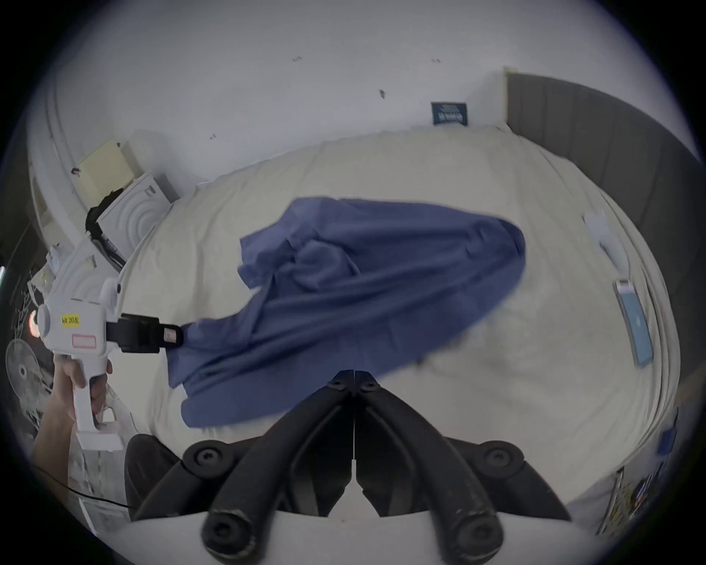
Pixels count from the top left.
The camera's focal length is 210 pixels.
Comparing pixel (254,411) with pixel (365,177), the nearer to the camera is pixel (254,411).
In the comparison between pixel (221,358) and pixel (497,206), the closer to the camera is pixel (221,358).
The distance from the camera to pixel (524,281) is 206 millimetres.
